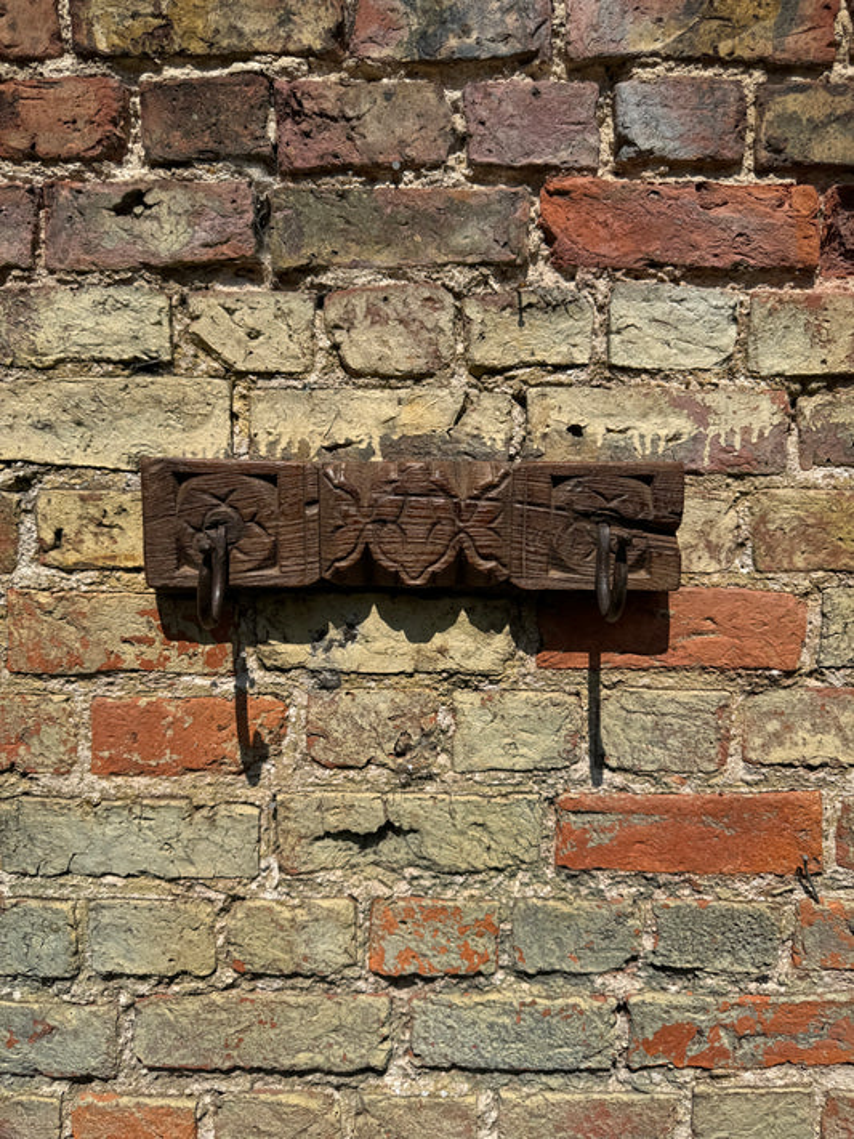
**Question:** Is the red brick at (680,226) more distant from the camera than 200 cm? (yes/no)
**Answer:** no

**Question:** The rusty metal hook at (604,575) is how far from the camera?
**Answer:** 90.3 cm

**Question:** What is the distance between the camera and the point at (532,189)?
**Answer:** 95.9 cm

**Question:** From where this photo was taken, how far away is the point at (473,580)?
**Answer:** 95.0 cm

**Question:** How far from the rusty metal hook at (604,575) is the point at (217,452)?
**Answer:** 33.4 cm

**Question:** How far is the point at (217,452) from me, looking through this camera?
**Answer:** 96.0 cm

**Question:** What's the depth to the point at (45,276)?
**Answer:** 96.1 cm

**Question:** Report the point-to-point distance between the red brick at (680,226) and the point at (45,276).
**Answer:** 52.7 cm

